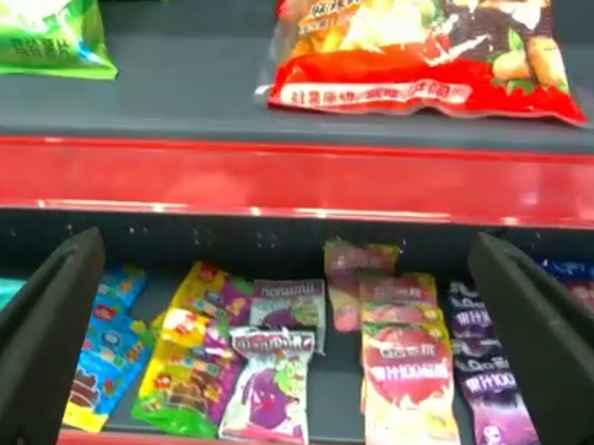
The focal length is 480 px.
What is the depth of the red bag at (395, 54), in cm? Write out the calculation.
Real size ≈ 15.7 cm
Opposite edges: (281, 48), (562, 63)
Size in pixels = √((562 - 281)² + (63 - 48)²) = 281 px
Depth = focal length · real size / size in pixels = 480 · 15.7 / 281 = 26.8 cm
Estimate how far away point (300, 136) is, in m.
0.262
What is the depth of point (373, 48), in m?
0.269
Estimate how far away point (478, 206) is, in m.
0.263
